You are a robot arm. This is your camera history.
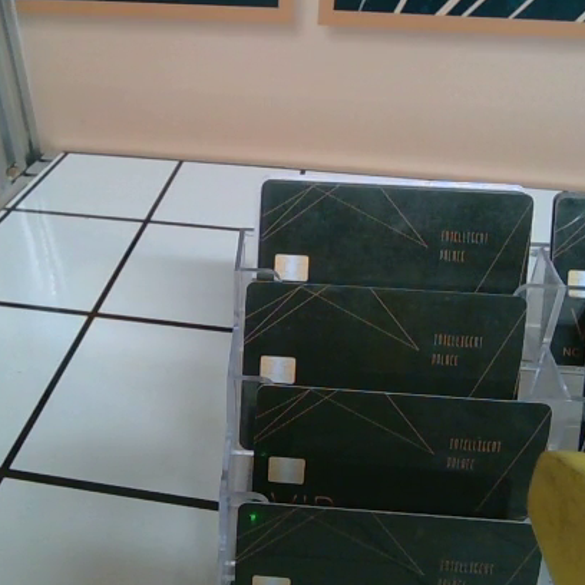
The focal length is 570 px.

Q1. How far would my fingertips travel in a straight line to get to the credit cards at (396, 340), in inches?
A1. Estimated at 3.7 inches.

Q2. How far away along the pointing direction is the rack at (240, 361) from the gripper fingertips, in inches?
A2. The rack at (240, 361): 3.2 inches.

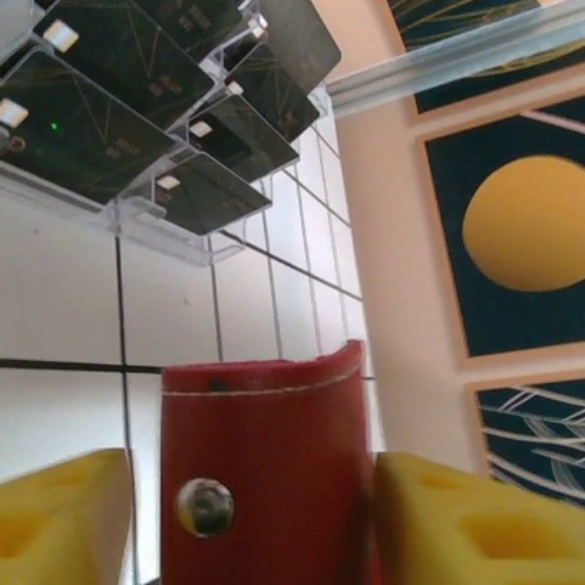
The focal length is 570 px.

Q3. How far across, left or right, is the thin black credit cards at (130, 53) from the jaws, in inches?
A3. It's 1.8 inches left.

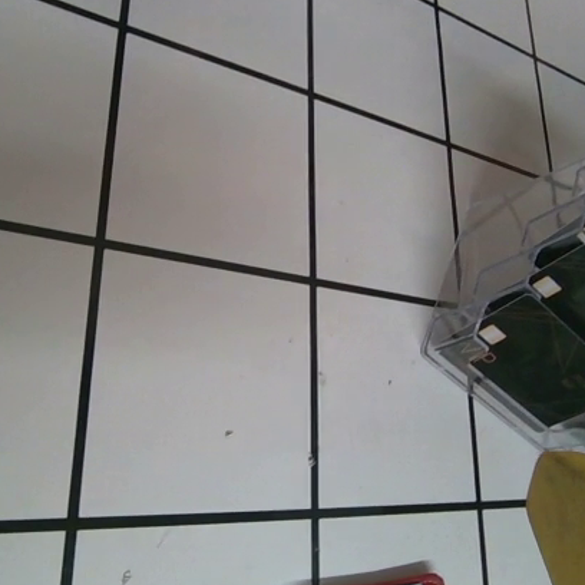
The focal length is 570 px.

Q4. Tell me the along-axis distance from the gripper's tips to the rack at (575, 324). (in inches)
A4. Around 6.5 inches to go.

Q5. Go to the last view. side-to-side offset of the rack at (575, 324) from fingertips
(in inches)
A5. It's 6.3 inches right.

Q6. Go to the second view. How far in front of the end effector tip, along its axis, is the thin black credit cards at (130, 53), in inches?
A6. Around 6.8 inches forward.

